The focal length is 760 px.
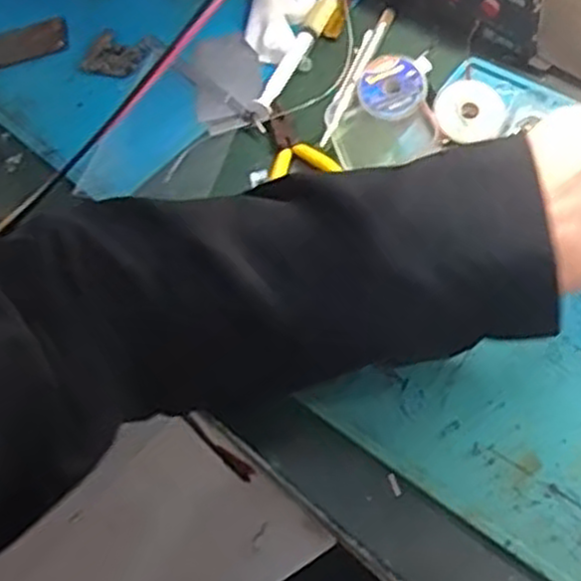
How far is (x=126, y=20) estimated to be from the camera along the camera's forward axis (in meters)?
0.578

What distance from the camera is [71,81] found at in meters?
0.560

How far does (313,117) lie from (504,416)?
0.228 metres

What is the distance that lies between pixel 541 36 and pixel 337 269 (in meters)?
0.256

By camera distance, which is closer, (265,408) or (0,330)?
(0,330)

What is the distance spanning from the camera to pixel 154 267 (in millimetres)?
338

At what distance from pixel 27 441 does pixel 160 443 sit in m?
0.934

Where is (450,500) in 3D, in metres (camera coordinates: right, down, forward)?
(0.077, 0.096, 0.376)

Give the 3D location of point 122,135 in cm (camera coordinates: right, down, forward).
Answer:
(-10.8, -10.5, 52.4)

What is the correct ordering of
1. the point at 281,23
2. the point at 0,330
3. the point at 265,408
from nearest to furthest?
the point at 0,330 < the point at 265,408 < the point at 281,23

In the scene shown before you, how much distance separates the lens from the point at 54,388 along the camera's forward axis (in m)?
0.322

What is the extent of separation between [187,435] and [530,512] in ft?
3.008

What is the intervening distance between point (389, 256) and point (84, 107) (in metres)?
0.320

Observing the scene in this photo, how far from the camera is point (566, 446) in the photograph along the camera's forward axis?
1.218 feet

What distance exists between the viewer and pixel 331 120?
1.598 feet

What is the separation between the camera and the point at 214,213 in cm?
35.3

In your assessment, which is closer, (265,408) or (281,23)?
(265,408)

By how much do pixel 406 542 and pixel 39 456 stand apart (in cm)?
16.3

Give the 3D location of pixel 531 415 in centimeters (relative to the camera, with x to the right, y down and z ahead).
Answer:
(12.1, 6.1, 38.2)

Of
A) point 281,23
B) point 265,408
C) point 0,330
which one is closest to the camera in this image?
point 0,330

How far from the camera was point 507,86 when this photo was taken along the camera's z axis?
476mm

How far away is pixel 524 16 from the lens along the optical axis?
0.444 m
